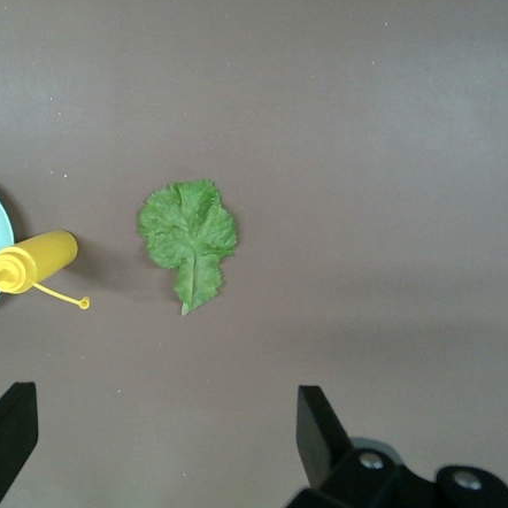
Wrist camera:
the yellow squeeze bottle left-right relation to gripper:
left
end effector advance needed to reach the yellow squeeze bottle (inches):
10.7
